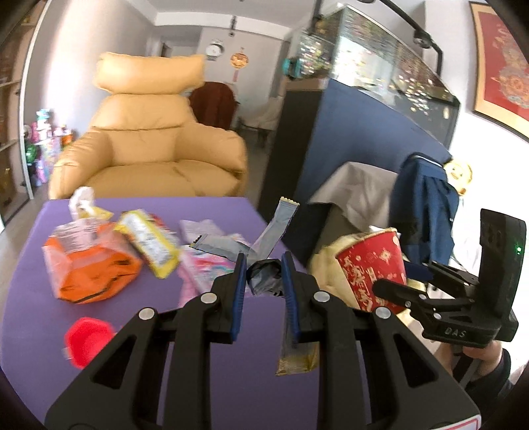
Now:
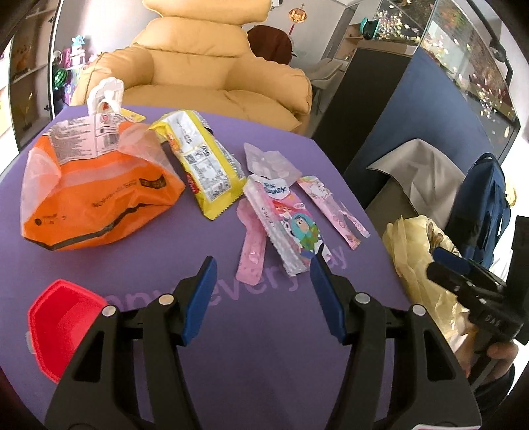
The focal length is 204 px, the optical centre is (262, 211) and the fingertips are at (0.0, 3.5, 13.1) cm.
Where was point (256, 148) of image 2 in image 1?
[191, 221]
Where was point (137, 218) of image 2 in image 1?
[119, 283]
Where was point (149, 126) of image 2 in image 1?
[114, 227]
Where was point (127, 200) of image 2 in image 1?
[111, 274]
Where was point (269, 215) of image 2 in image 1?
[194, 271]
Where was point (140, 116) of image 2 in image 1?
[108, 213]
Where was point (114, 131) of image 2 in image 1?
[94, 230]
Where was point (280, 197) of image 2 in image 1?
[204, 257]
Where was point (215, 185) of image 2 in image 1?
[161, 256]
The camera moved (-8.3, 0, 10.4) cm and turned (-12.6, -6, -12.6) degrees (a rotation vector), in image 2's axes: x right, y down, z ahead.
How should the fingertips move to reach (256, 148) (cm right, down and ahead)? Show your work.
Same point in image 1: (191, 221)
Lens distortion: too large to triangulate
Estimated depth ≈ 28.7 cm
Right of the camera ≈ -0.8 cm
Down from the camera ≈ -9.2 cm
Offset = (right, down, depth) − fingertips = (-0.8, -9.2, 28.7) − (0.0, 3.5, 13.1) = (-0.8, -12.7, 15.6) cm
If I closed now, would that point be between the fingertips? no
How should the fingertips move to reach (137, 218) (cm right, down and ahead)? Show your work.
Same point in image 1: (119, 283)
Lens distortion: too large to triangulate
Estimated depth ≈ 13.4 cm
Right of the camera ≈ -9.5 cm
Down from the camera ≈ 0.6 cm
Offset = (right, down, depth) − fingertips = (-9.5, 0.6, 13.4) − (0.0, 3.5, 13.1) = (-9.5, -2.9, 0.3) cm
If I closed now, would that point be between the fingertips? no
